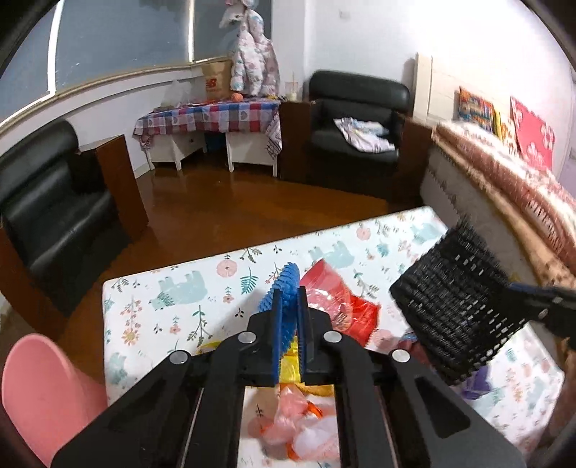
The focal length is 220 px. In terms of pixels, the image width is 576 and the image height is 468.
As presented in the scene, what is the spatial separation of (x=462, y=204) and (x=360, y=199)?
2.226ft

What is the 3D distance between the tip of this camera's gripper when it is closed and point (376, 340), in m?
0.117

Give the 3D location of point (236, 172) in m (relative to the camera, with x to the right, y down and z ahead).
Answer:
(-0.404, -0.477, 1.589)

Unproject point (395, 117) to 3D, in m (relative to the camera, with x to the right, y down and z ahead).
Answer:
(0.707, -0.791, 1.211)

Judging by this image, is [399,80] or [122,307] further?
[399,80]

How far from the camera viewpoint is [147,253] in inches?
36.08

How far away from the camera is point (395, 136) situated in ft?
3.845

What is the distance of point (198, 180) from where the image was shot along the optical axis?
1.500 m

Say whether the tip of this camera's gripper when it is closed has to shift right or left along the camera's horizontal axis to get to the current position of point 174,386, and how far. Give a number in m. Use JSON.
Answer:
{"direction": "left", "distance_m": 0.034}

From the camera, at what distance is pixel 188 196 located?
133.0cm

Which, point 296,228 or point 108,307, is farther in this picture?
point 296,228

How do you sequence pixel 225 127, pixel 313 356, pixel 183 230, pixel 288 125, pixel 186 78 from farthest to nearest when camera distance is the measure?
1. pixel 186 78
2. pixel 225 127
3. pixel 288 125
4. pixel 183 230
5. pixel 313 356

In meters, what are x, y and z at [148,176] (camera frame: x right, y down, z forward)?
(-1.247, -0.526, 1.610)

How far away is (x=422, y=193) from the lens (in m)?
1.177

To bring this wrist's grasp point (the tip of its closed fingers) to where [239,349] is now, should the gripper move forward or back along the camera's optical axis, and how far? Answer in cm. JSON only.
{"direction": "back", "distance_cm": 6.0}

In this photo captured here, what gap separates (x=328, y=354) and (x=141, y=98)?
7.162 ft

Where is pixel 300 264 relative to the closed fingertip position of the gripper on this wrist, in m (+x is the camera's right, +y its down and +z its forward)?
(0.012, -0.003, 0.121)

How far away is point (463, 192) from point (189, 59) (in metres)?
2.643

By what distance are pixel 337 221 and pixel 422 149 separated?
0.672 m

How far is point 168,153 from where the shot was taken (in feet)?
5.221

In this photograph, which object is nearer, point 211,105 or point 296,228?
point 296,228

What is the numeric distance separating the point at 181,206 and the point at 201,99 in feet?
3.408

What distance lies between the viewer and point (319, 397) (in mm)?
144

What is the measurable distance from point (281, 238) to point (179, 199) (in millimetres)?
763

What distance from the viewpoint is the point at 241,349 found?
0.230 ft

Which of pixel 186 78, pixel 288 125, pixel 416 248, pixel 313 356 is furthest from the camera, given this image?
pixel 186 78

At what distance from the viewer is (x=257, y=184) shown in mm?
1439
